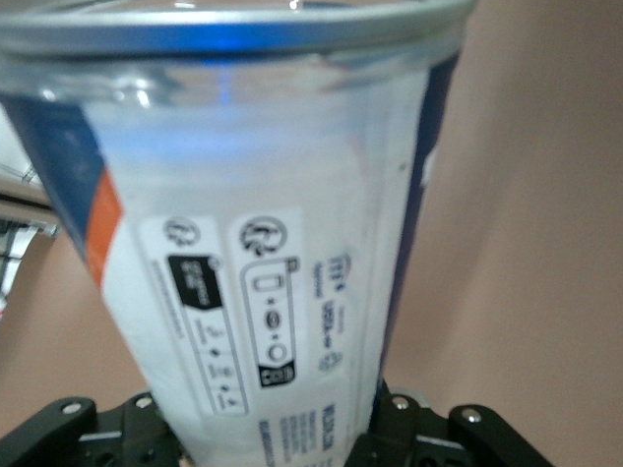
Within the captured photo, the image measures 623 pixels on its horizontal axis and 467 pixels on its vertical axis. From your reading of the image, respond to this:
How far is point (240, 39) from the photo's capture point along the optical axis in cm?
4.5

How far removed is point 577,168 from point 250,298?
328 mm

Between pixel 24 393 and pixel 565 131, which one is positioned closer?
pixel 565 131

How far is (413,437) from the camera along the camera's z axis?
0.343ft

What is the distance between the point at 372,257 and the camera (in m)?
0.066

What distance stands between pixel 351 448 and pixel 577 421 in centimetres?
26.9

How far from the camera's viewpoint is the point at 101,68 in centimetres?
4.6

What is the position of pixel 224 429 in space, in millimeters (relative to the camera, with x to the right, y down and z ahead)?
(-19, 43, 83)

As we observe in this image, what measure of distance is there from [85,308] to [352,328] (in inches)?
17.34

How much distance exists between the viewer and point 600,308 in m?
0.277

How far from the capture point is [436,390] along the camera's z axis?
30.0 centimetres

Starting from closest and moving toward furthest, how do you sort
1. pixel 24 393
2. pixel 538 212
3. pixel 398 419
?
pixel 398 419 < pixel 538 212 < pixel 24 393

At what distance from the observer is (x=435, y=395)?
0.300 metres

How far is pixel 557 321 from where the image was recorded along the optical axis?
283mm

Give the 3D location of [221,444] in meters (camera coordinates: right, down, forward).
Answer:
(-0.021, 0.049, 0.087)

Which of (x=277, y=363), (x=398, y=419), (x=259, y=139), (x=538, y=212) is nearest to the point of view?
(x=259, y=139)

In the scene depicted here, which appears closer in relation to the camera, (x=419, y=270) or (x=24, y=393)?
(x=419, y=270)

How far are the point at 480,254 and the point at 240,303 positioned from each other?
0.945ft

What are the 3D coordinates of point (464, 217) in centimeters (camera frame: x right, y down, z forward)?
(12.7, -1.3, 31.7)

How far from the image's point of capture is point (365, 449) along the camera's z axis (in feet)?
0.287

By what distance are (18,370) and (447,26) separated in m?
0.542

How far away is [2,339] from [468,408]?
54.4 centimetres

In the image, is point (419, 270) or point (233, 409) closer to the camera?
point (233, 409)
